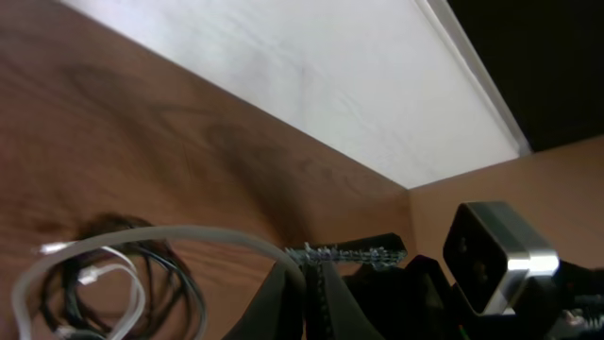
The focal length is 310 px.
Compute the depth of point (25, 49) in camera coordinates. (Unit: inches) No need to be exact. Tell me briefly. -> Point (25, 49) has a depth from the camera of 15 inches.
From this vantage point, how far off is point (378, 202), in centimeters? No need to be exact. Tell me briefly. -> Point (378, 202) appears at a camera distance of 93 centimeters.
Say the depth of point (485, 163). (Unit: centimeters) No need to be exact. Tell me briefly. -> Point (485, 163) appears at a camera distance of 93 centimeters.
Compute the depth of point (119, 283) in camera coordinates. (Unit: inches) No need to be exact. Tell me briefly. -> Point (119, 283) appears at a camera distance of 15 inches.
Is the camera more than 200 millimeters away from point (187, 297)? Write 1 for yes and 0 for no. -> 1
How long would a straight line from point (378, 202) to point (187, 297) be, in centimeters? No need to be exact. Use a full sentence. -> Taking depth into account, point (378, 202) and point (187, 297) are 64 centimeters apart.
